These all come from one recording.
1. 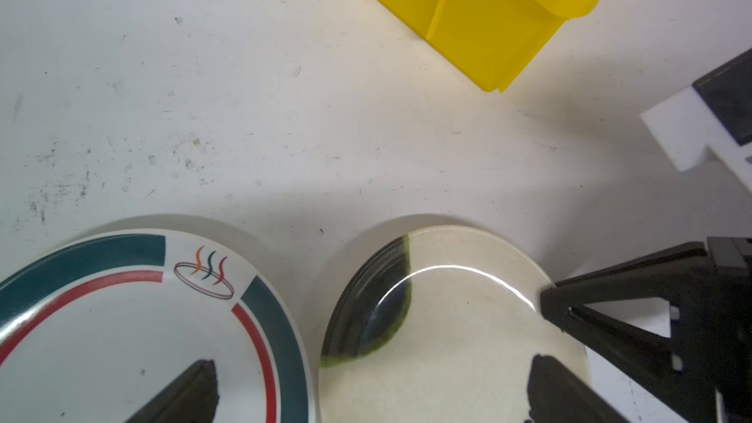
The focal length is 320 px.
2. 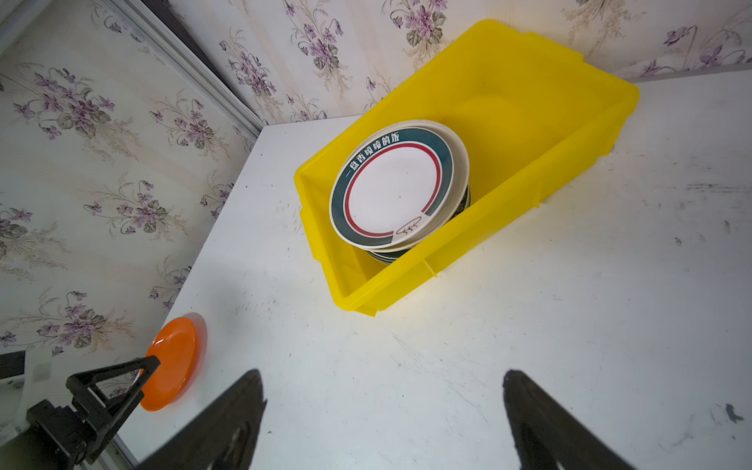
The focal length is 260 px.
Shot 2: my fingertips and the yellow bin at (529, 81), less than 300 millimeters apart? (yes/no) no
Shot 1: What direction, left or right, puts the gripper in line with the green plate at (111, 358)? left
